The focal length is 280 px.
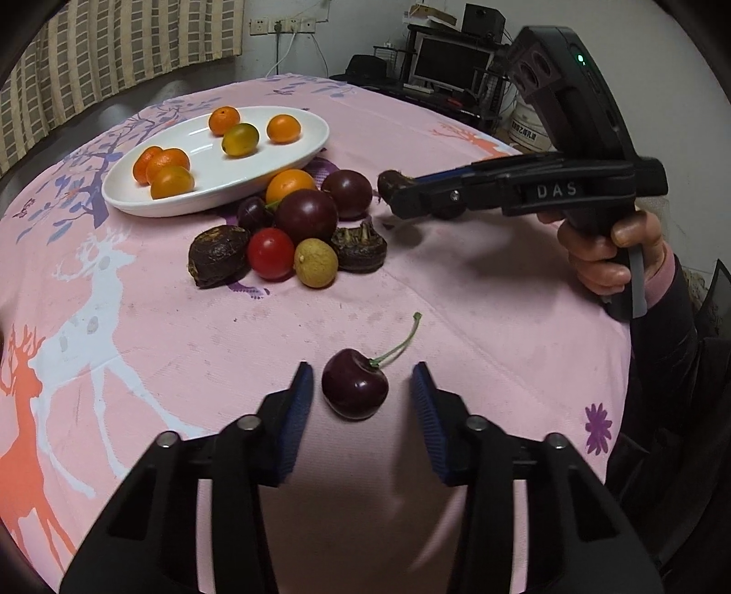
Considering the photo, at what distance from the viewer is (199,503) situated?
84 mm

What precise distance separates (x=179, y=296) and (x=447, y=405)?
0.526 feet

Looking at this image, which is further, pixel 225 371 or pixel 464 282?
pixel 464 282

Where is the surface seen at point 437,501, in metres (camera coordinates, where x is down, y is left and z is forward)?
(0.088, -0.033, 0.097)

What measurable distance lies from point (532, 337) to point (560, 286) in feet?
0.230

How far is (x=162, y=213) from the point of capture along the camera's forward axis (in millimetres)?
168

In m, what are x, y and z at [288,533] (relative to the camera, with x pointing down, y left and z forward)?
(0.095, 0.030, 0.083)

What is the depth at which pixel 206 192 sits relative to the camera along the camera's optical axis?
6.46 inches

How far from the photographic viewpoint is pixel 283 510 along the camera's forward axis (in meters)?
0.090

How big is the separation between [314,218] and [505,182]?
0.351ft

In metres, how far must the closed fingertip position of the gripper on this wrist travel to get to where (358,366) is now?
0.017

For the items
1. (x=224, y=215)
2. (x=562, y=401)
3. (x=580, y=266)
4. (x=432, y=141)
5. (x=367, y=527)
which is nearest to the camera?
(x=367, y=527)

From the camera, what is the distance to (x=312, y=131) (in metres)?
0.279

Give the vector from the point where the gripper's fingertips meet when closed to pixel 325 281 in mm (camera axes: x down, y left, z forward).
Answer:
(-46, 20, 28)

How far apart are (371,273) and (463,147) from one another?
29.3 cm

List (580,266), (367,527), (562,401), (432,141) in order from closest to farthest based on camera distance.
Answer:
(367,527), (562,401), (580,266), (432,141)

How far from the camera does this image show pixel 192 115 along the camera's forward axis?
371 mm

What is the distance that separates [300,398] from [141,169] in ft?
0.930

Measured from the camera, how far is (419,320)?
155 millimetres

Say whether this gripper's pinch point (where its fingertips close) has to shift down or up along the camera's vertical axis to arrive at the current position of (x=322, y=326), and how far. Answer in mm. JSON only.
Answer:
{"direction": "up", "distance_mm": 21}

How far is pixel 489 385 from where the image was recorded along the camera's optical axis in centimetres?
13.1

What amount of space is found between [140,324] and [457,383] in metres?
0.186

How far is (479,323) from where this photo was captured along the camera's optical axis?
6.19 inches

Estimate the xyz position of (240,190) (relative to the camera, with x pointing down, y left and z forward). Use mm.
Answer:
(-81, 89, 182)

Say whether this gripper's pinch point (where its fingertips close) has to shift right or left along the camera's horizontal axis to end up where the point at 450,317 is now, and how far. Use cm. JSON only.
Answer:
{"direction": "right", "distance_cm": 5.2}

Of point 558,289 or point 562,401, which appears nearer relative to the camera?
point 562,401

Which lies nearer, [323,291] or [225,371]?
[225,371]
